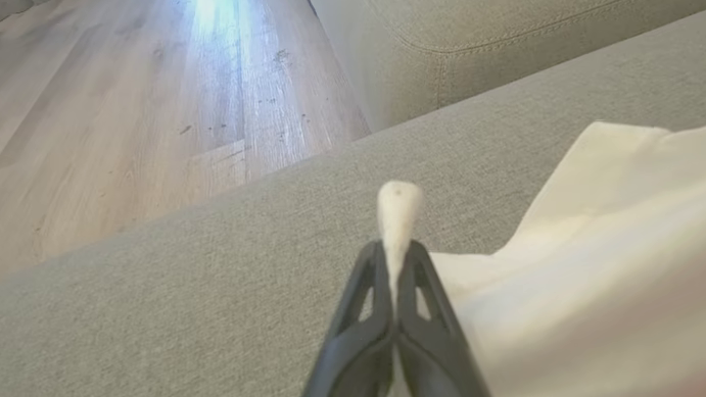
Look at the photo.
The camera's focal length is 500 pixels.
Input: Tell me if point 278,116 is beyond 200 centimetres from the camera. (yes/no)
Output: no
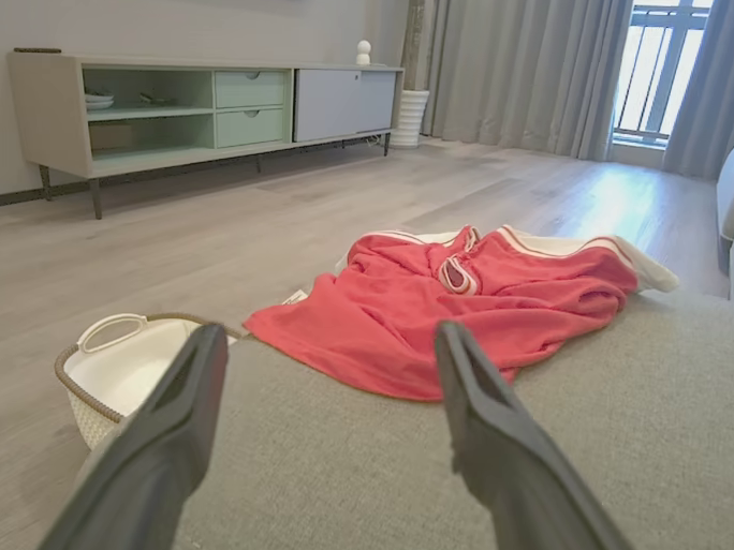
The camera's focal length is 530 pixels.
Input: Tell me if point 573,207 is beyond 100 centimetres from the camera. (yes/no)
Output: yes
